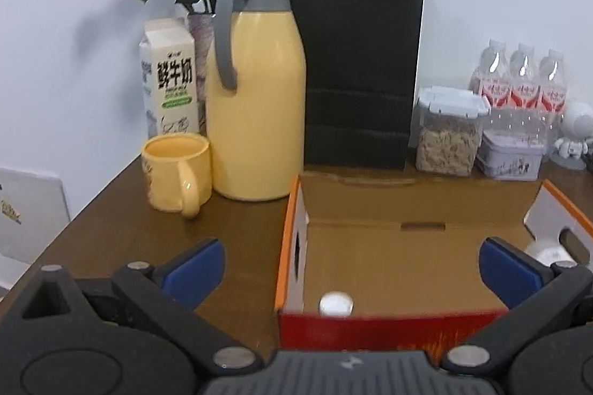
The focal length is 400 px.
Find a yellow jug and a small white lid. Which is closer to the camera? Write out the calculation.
Yellow jug: pixel (255, 60), depth ≈ 47.0 cm
Small white lid: pixel (440, 99), depth ≈ 64.0 cm
Depths: 47.0 < 64.0
Answer: yellow jug
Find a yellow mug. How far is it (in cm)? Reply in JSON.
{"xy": [178, 162], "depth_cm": 45.8}
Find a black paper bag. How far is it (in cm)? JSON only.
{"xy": [356, 15], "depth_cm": 59.3}
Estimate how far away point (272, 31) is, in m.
0.478
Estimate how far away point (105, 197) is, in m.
0.493
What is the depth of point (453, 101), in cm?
63.8
